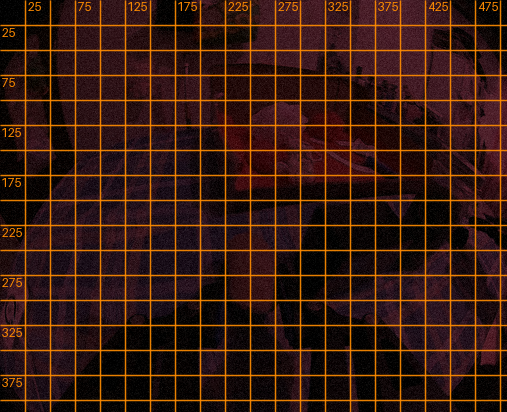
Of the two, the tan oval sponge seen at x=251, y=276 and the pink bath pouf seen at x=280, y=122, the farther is the pink bath pouf.
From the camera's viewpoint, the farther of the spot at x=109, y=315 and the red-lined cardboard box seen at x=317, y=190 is the red-lined cardboard box seen at x=317, y=190.
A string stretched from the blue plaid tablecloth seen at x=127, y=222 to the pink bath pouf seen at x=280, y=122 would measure 24.7 centimetres.
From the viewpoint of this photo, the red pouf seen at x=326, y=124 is 33.3 centimetres away.
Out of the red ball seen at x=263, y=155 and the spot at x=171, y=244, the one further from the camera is the red ball seen at x=263, y=155.
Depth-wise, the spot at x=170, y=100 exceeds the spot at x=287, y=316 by 85.9 centimetres.
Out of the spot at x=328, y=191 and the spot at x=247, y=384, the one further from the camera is the spot at x=328, y=191.
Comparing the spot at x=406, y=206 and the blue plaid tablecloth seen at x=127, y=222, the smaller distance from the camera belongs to the blue plaid tablecloth seen at x=127, y=222.
